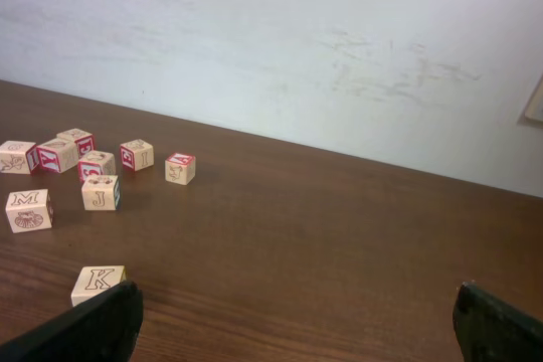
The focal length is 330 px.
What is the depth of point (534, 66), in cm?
52.1
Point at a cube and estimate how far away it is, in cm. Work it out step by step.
Location: (16, 154)
Edges: (16, 141), (16, 173)
Apparent span = 173 - 141 = 32 px
Real span ≈ 3.9 cm
Distance = focal length × real span / apparent span = 330 × 3.9 / 32 = 40.2 cm
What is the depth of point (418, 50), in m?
0.529
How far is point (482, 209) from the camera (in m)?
0.542
